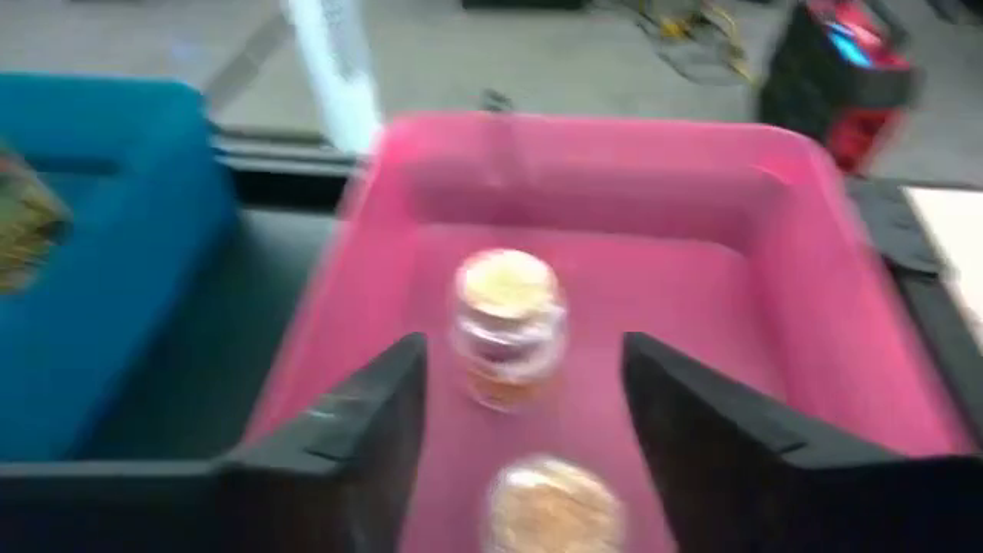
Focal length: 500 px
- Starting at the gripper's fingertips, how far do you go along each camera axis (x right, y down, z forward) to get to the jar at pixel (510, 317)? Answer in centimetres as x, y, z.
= (-0.4, -0.5, 5.7)
